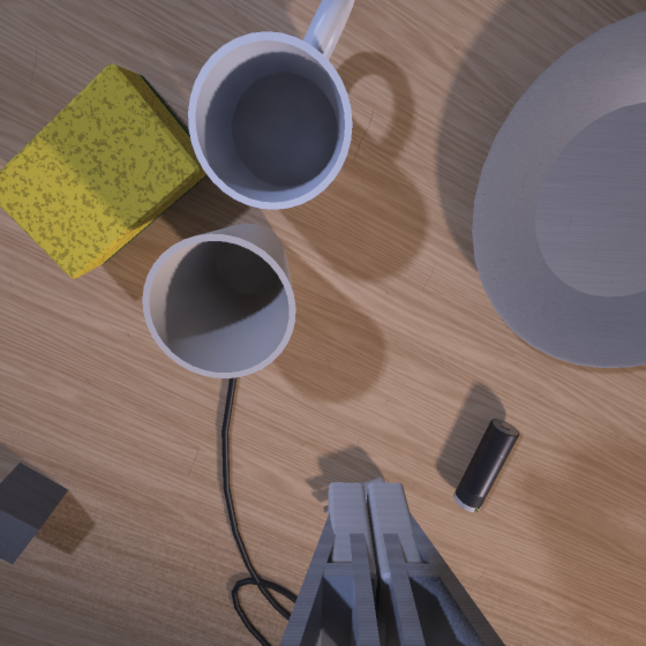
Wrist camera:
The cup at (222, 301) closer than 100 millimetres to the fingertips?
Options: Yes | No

No

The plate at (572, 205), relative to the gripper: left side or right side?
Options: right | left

right

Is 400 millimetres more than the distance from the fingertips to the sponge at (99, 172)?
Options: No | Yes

Yes

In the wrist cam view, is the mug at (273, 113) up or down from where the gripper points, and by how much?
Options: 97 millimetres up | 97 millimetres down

97 millimetres up

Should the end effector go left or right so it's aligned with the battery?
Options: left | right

right

